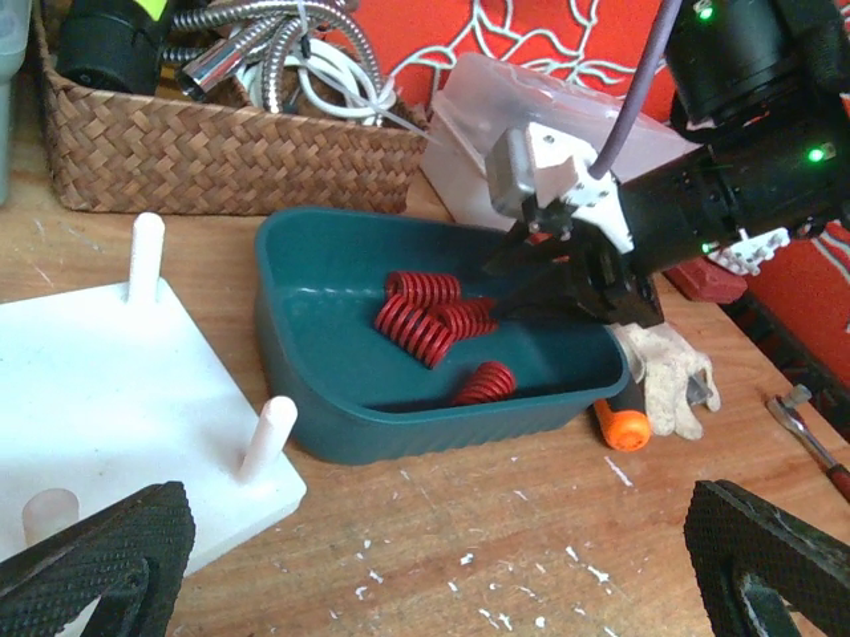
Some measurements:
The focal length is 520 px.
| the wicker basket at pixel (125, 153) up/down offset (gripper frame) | up 3 cm |
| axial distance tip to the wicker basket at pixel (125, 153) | 25 cm |
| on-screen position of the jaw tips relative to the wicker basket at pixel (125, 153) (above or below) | below |
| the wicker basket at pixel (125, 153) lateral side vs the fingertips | left |
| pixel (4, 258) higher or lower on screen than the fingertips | higher |
